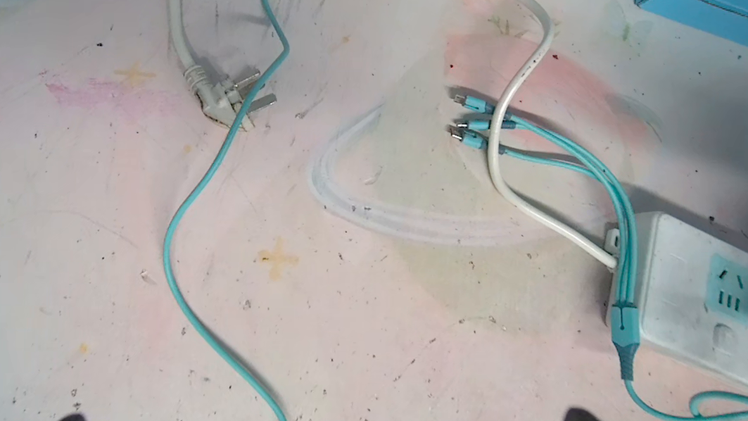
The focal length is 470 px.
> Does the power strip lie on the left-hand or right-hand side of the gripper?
right
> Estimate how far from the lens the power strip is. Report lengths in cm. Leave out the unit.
29.6
